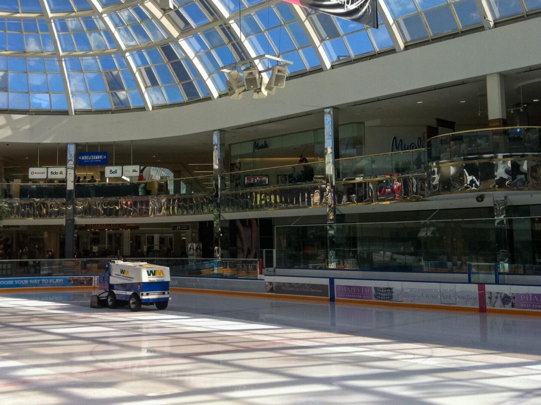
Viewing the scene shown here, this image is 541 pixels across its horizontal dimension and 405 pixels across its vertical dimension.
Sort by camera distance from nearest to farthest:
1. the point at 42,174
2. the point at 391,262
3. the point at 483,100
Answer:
the point at 391,262, the point at 483,100, the point at 42,174

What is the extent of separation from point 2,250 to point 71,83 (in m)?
13.6

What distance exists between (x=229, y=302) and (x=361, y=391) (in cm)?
1624

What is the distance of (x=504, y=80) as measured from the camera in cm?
2592

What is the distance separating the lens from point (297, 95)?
31901 millimetres

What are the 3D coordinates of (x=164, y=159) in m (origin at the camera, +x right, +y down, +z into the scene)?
(-8.54, -3.44, 49.64)

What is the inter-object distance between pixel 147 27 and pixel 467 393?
28.5 m

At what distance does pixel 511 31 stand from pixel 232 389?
65.5 ft

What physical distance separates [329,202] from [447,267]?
28.8ft

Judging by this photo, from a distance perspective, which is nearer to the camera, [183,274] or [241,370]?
[241,370]

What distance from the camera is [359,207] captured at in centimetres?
3007

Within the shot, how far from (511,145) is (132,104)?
2448 cm

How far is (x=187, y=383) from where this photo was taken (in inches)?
412

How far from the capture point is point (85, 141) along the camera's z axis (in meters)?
40.0

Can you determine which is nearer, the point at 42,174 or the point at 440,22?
the point at 440,22

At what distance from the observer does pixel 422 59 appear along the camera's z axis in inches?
1060

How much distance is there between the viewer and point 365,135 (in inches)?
1398

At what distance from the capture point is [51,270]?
3343cm

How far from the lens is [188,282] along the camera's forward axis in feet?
105

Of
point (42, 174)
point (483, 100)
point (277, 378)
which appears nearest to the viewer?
point (277, 378)

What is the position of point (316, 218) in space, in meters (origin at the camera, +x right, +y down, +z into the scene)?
(2.56, 0.90, 34.96)

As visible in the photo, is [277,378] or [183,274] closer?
[277,378]

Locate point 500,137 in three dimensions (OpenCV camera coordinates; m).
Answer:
(8.48, -2.40, 23.17)
